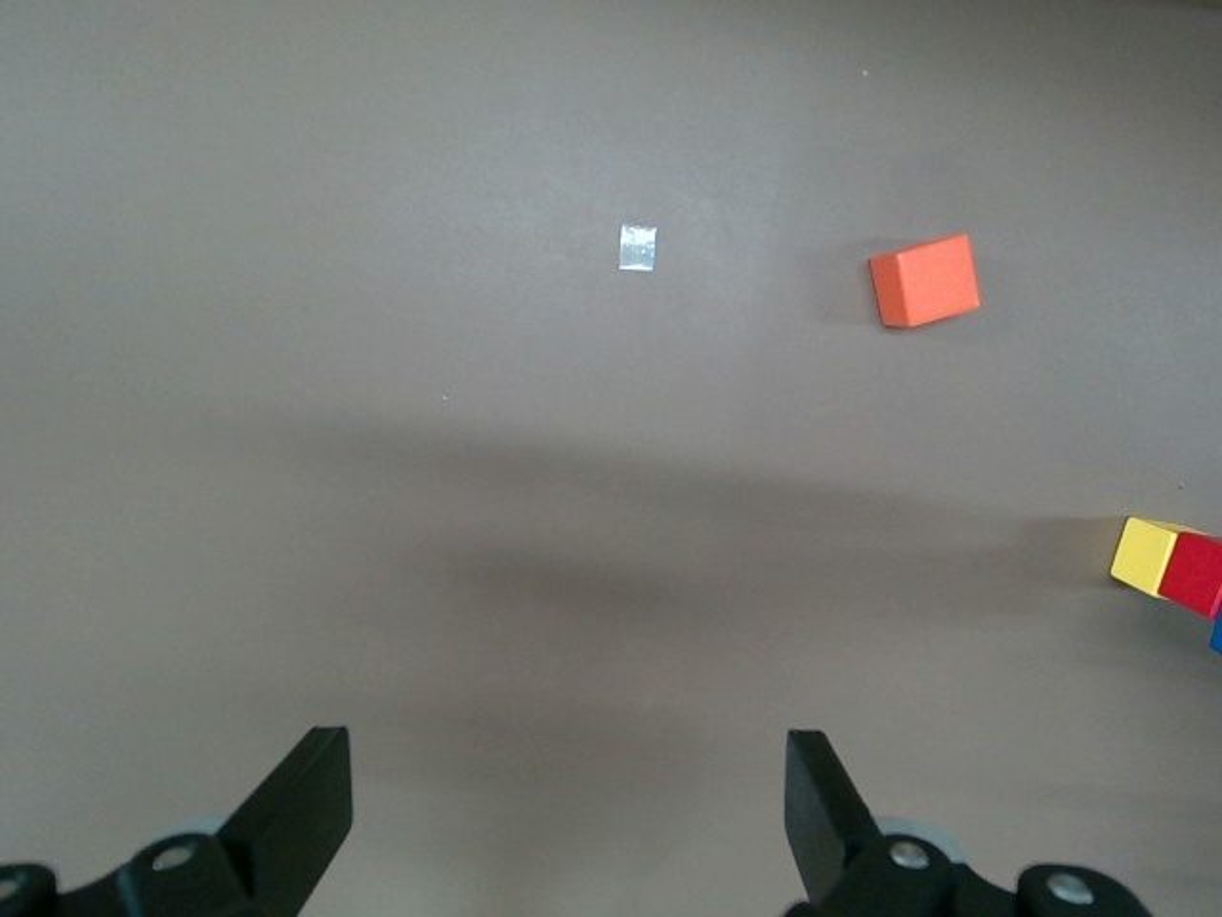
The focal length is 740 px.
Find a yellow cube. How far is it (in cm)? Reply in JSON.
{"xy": [1148, 543], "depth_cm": 54.9}
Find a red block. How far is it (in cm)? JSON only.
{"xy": [1190, 583], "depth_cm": 50.7}
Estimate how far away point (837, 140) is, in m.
0.505
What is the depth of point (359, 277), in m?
0.510
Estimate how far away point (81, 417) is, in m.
0.520
